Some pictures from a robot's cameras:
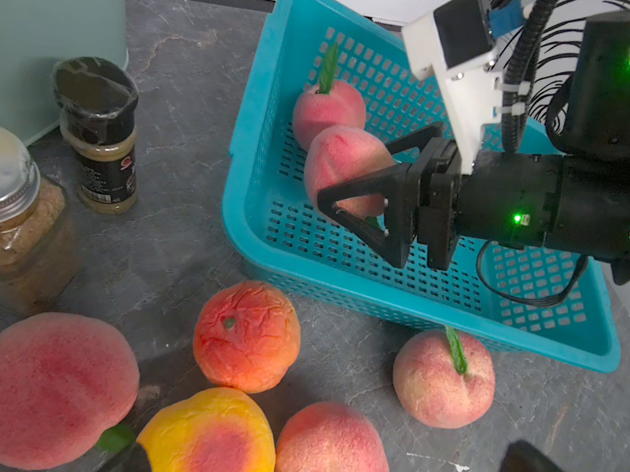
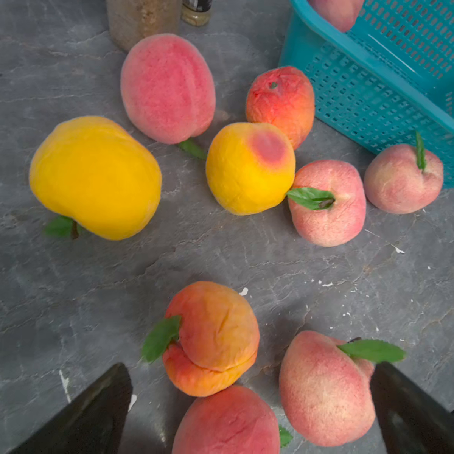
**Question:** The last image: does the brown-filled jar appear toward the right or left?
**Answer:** left

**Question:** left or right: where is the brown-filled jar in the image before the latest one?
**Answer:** left

